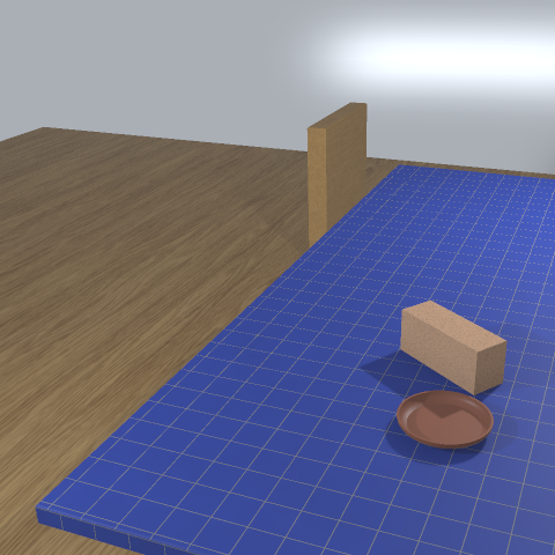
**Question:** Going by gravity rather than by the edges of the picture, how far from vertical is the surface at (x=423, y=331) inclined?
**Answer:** around 0 degrees

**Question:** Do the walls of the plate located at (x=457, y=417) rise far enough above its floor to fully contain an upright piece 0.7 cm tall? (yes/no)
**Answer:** yes

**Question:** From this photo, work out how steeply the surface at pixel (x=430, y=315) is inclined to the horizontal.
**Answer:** around 0 degrees

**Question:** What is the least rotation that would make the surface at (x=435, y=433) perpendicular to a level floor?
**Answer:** around 90 degrees

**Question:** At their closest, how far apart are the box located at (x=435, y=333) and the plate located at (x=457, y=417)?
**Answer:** around 3.1 cm

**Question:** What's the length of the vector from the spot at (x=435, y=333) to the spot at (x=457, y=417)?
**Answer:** around 15.6 cm

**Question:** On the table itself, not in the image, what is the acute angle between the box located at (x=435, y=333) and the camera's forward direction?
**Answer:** around 31 degrees

